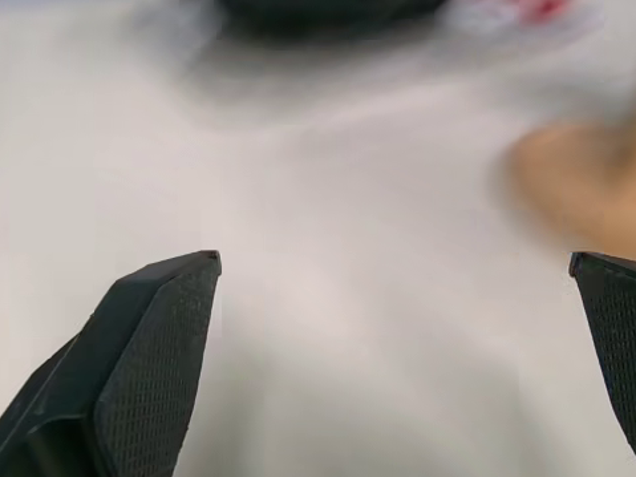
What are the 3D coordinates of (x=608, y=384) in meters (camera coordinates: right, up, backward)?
(0.050, -0.025, -0.086)

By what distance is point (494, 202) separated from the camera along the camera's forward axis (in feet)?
0.808

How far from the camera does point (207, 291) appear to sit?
0.099 metres

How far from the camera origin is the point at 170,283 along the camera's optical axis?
8.0 cm

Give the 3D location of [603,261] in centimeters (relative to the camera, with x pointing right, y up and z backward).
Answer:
(5.1, -0.4, -9.0)

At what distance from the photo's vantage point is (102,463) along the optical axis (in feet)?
0.200

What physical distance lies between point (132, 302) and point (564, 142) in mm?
252

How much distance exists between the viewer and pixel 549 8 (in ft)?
1.497

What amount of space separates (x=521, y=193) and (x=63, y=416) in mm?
232

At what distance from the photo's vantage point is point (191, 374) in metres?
0.087

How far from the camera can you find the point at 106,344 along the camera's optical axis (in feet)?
0.219

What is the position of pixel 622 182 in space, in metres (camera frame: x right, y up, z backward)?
(0.144, 0.027, -0.239)

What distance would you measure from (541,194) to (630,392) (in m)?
0.174

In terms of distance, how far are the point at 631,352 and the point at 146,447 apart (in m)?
0.073

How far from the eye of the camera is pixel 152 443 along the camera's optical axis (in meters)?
0.071

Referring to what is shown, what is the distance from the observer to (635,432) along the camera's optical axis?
0.077m
